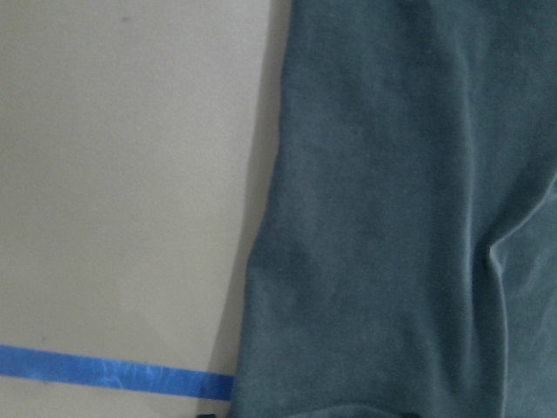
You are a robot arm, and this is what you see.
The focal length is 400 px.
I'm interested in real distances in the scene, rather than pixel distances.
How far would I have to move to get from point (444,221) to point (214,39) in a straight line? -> 11.8 centimetres
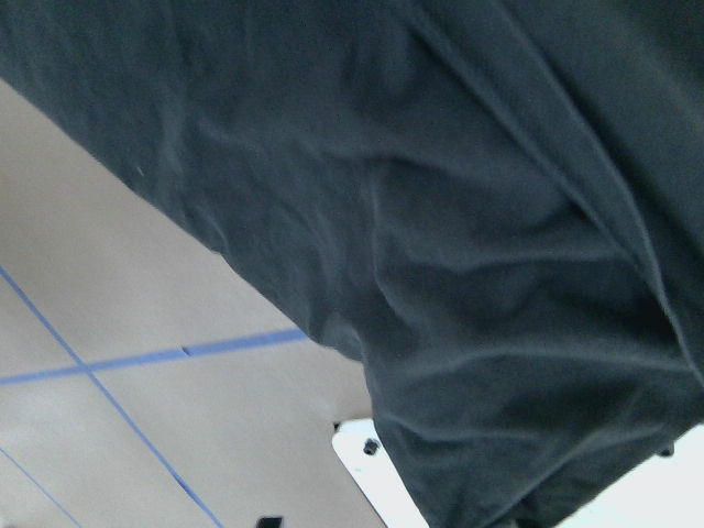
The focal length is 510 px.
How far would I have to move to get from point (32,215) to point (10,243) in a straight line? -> 6.6 centimetres
